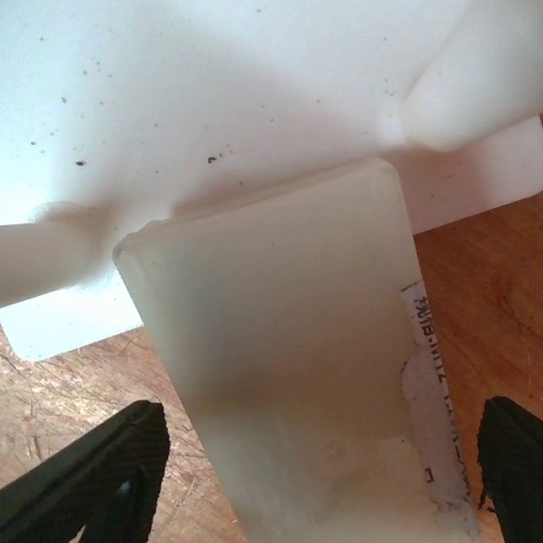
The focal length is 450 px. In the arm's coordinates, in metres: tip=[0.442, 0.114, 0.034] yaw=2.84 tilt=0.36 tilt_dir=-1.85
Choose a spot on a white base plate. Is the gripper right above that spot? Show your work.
White base plate: at (190, 102)
Spot straight below the gripper: (323, 419)
Error right in the image ~ -0.026 m
Error up in the image ~ 0.066 m
Image right, in the arm's axes = (cos(yaw), sin(yaw)) = (cos(2.84), sin(2.84)) = (-0.955, 0.297)
Image up, in the arm's axes = (-sin(yaw), cos(yaw)) = (-0.297, -0.955)
Move = error right * image right + error up * image up = -0.026 * (-0.955, 0.297) + 0.066 * (-0.297, -0.955) = (0.005, -0.071) m
Target = tip + move = (0.442, 0.114) + (0.005, -0.071) = (0.447, 0.043) m
Length of the move = sqrt(0.005**2 + (-0.071)**2) = 0.071 m
Lined up (within 0.02 m)? 0.071 >= 0.02, so no
